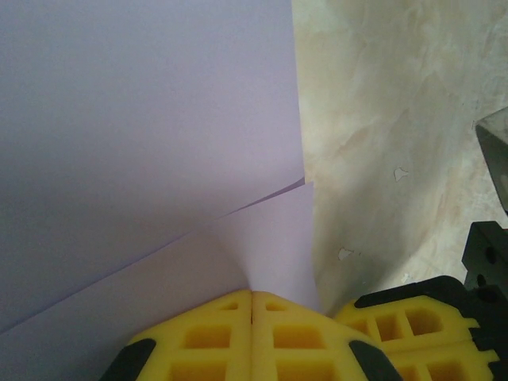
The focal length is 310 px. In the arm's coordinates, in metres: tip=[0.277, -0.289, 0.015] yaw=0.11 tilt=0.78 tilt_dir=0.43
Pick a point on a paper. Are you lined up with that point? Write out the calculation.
Paper: at (256, 248)
Where the gripper would land if lowered vertically: (246, 304)
Offset right in the image ≈ 0.003 m
Offset up in the image ≈ 0.018 m
Image right, in the arm's axes = (cos(yaw), sin(yaw)) = (cos(0.11), sin(0.11)) = (0.994, 0.110)
Image up, in the arm's axes = (-sin(yaw), cos(yaw)) = (-0.110, 0.994)
Move = offset right × image right + offset up × image up = 0.003 × (0.994, 0.110) + 0.018 × (-0.110, 0.994) = (0.001, 0.018) m
New position = tip + move = (0.277, -0.289) + (0.001, 0.018) = (0.278, -0.271) m
Distance to move = √(0.001² + 0.018²) = 0.018 m
Lined up (within 0.02 m)? 0.018 < 0.02, so yes
